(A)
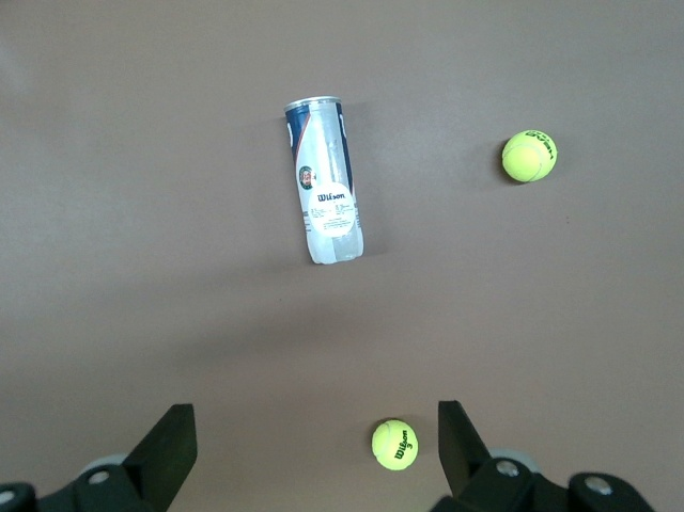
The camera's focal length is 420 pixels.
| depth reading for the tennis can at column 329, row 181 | 52.3 centimetres |
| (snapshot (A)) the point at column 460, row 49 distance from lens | 56.0 centimetres |
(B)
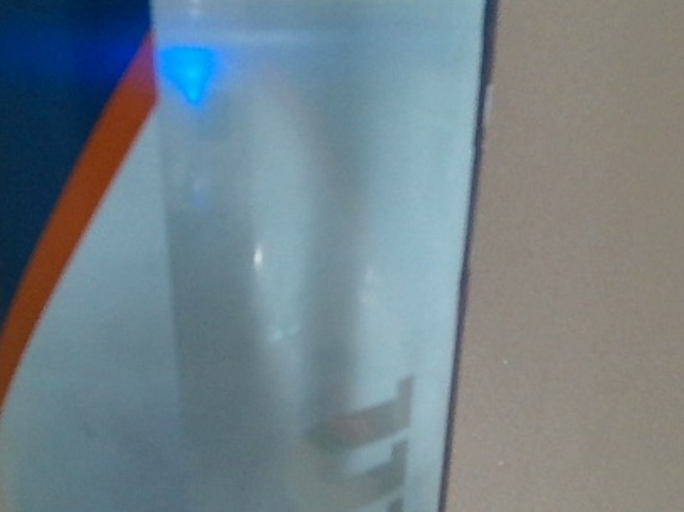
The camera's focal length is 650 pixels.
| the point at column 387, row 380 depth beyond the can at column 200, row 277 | 2.0 centimetres |
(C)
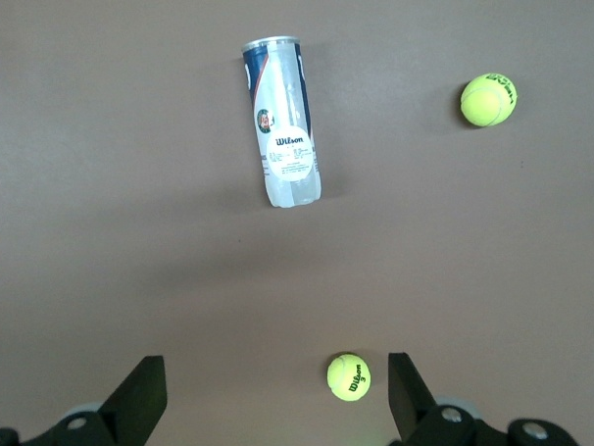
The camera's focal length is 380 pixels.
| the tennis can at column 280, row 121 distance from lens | 47.4 centimetres |
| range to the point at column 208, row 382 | 65.1 centimetres |
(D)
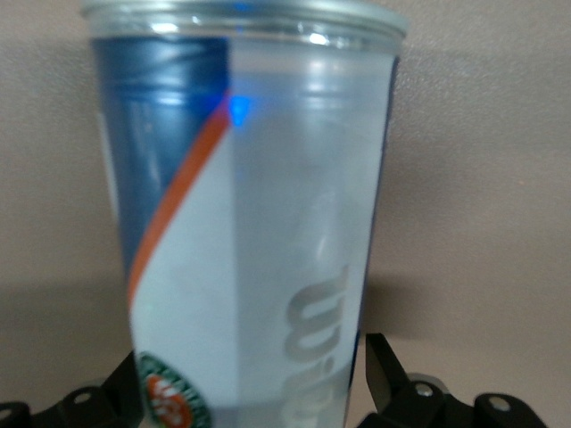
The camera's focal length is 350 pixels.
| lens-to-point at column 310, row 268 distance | 10.3 centimetres |
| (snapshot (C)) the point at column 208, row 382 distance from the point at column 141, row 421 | 57.1 centimetres |
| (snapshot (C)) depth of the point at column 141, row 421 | 12.8 centimetres |
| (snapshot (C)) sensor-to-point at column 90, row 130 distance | 55.5 centimetres |
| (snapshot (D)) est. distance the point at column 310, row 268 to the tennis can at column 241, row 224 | 2.6 centimetres |
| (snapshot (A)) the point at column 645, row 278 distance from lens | 59.8 centimetres |
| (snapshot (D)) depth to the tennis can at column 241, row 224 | 9.0 centimetres |
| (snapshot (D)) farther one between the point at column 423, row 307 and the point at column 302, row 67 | the point at column 423, row 307 |
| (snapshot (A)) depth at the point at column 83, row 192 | 60.6 centimetres |
